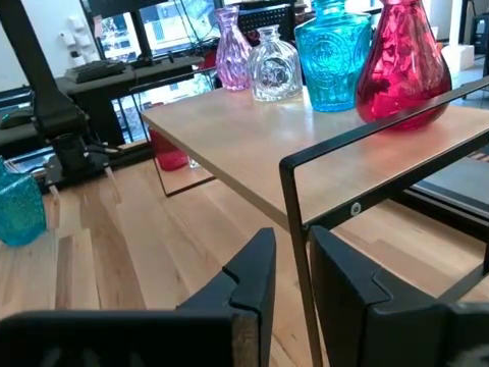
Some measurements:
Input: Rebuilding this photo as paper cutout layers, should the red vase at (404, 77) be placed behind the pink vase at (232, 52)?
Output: No.
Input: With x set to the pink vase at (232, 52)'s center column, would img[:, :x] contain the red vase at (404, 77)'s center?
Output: No.
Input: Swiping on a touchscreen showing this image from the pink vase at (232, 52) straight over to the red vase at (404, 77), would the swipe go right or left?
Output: Right.
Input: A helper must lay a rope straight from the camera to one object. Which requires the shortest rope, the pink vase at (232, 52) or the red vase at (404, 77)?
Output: The red vase.
